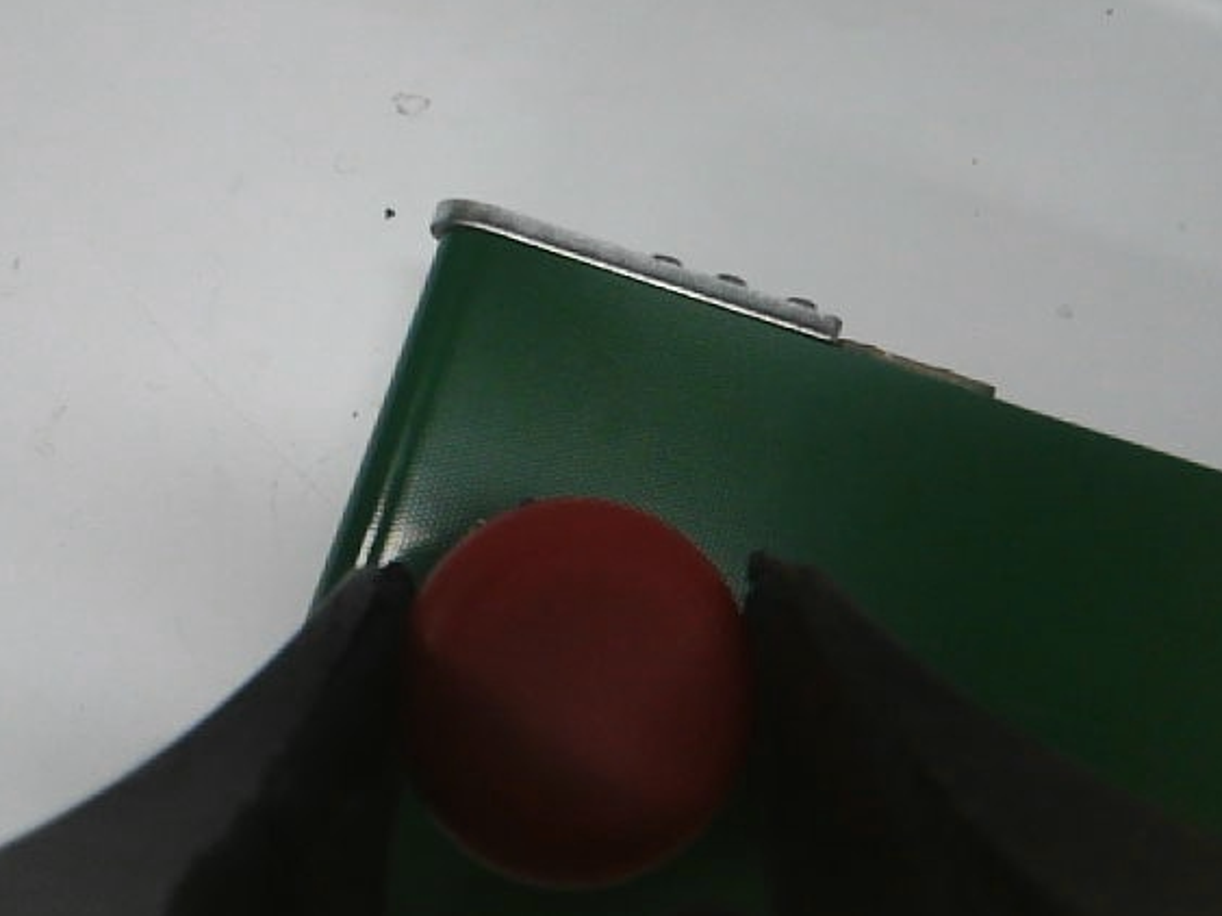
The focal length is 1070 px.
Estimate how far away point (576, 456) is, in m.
0.201
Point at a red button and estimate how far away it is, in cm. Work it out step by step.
Pixel: (580, 715)
Edge pixels: (578, 500), (578, 884)
Apparent size = 884 - 500 = 384 px
Physical size: about 3.7 cm
Distance from the camera = focal length * physical size / apparent size = 1070 * 3.7 / 384 = 10.3 cm
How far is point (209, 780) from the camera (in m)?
0.072
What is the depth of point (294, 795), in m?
0.069
